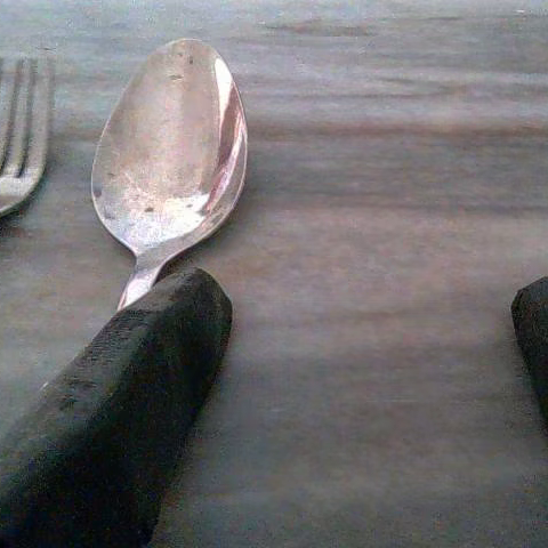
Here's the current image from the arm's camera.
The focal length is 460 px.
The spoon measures 1.6 inches across.
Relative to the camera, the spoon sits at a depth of 4.7 inches.
